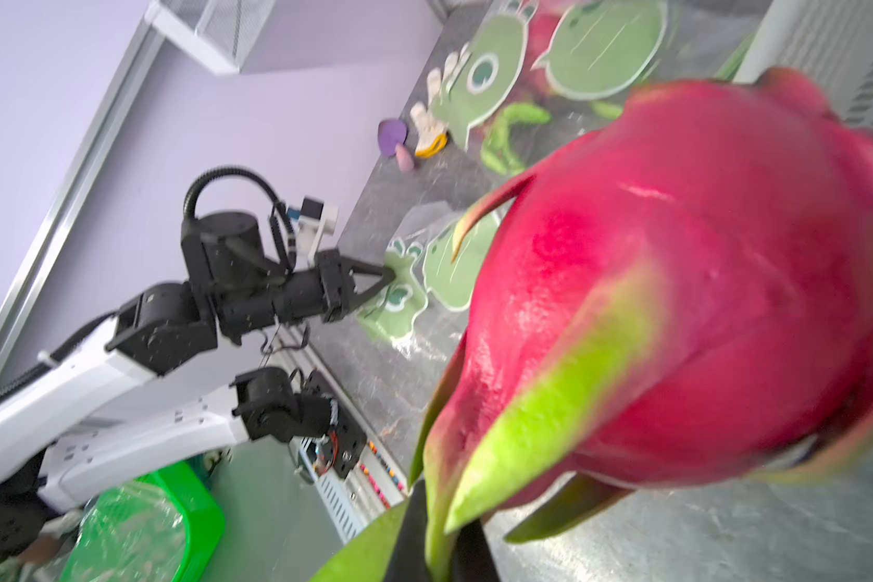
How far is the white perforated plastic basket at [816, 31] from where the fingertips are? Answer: 37.4 centimeters
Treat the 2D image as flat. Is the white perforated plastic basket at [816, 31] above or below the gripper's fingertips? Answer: above
